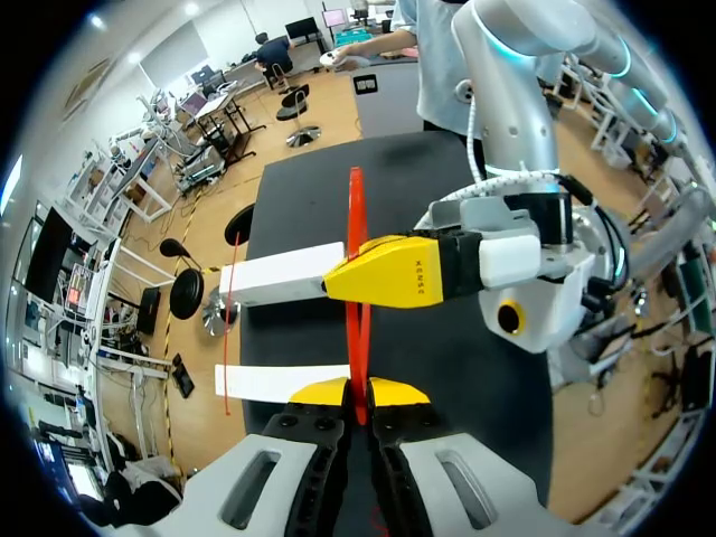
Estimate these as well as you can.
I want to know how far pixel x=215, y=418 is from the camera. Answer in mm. 1156 mm
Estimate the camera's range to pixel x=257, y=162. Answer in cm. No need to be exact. 206 cm
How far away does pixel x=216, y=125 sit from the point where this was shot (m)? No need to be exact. 1.90 m
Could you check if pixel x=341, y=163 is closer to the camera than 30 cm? nope
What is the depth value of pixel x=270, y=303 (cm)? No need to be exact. 52 cm
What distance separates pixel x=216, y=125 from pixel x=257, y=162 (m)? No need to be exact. 0.82 m
